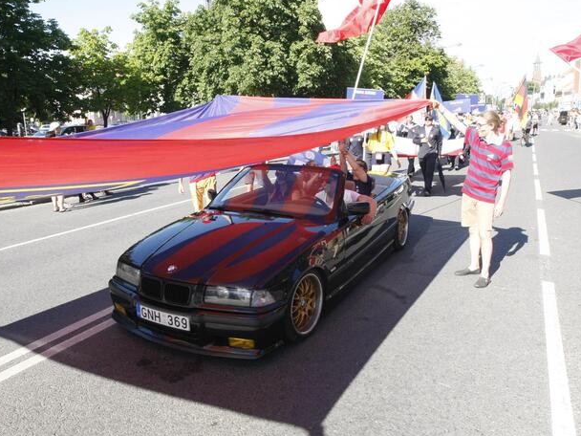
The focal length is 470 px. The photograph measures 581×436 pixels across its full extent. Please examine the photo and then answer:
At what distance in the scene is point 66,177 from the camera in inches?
116

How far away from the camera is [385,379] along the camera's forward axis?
352 cm

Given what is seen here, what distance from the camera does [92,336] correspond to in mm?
4222

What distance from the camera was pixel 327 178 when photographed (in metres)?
5.10

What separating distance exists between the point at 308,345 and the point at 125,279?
5.49 ft

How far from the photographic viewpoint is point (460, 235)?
766 centimetres

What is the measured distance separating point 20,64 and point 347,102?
34792mm

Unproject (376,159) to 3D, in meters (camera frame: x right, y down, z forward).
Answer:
(2.06, -1.42, 11.39)

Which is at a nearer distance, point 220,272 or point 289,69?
point 220,272

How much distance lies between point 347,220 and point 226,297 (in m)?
1.84

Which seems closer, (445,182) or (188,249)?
(188,249)

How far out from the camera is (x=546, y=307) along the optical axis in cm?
483

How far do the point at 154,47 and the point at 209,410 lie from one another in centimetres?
4169

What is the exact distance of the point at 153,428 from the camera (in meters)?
2.96

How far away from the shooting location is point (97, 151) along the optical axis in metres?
2.98

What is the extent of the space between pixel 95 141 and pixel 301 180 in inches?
102

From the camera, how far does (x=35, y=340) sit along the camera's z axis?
4.15 metres

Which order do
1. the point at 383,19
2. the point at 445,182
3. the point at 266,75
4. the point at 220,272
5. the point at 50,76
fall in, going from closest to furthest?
the point at 220,272
the point at 445,182
the point at 266,75
the point at 50,76
the point at 383,19

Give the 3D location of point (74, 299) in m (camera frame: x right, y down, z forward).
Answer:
(-2.38, 0.90, 5.12)

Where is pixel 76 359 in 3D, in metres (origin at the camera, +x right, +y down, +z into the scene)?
(-1.75, 1.16, 3.81)

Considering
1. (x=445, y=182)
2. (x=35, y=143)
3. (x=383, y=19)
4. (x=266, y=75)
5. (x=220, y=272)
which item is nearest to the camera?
(x=35, y=143)

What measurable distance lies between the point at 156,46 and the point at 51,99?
32.3ft

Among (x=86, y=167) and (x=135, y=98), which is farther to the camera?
(x=135, y=98)
